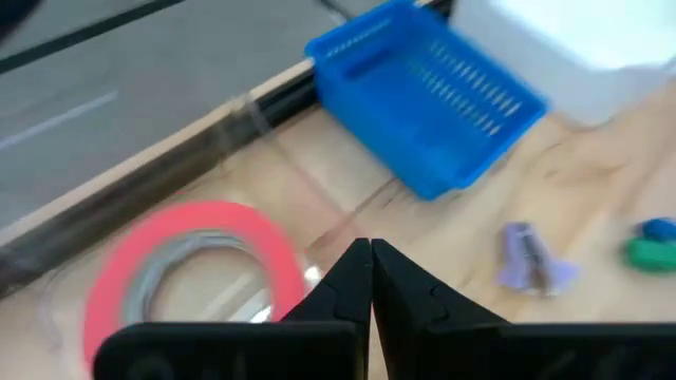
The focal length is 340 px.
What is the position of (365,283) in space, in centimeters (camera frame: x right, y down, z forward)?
(0.6, 1.9, 7.4)

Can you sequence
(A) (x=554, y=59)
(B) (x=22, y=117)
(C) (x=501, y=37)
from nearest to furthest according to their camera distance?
(A) (x=554, y=59) → (C) (x=501, y=37) → (B) (x=22, y=117)

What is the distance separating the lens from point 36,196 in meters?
0.20

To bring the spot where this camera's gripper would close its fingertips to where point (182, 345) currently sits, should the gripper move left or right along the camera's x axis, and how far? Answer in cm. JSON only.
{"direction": "left", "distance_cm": 2.7}

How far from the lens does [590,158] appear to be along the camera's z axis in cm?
30.5

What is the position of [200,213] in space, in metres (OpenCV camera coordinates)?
(-0.085, 0.012, 0.208)

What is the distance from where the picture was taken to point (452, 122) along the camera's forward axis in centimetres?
30.1

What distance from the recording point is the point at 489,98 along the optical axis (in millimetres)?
276

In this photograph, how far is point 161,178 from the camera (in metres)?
0.23

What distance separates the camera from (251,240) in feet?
0.67

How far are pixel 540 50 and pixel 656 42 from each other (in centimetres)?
13.1

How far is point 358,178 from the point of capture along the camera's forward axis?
0.27 metres

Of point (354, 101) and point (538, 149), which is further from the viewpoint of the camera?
point (538, 149)

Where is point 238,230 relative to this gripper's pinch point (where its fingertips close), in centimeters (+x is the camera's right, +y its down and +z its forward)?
(-7.1, 0.3, 9.6)

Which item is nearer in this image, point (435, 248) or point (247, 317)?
point (247, 317)

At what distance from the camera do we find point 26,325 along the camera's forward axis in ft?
0.65

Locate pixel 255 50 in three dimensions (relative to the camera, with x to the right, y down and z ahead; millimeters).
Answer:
(-364, -613, 1457)

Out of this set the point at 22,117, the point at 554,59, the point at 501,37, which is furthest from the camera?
the point at 22,117

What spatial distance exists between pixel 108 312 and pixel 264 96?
0.18 m

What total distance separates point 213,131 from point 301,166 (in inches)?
2.75

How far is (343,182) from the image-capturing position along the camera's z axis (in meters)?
0.27

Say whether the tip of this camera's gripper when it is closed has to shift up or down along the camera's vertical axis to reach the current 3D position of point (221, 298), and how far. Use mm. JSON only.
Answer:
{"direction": "down", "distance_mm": 47}

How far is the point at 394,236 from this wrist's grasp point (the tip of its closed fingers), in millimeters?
143

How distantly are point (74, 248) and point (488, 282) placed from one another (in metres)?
0.28

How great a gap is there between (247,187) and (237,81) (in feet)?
4.09

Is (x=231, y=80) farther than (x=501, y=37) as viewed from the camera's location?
Yes

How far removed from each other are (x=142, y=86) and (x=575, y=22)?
140.9 cm
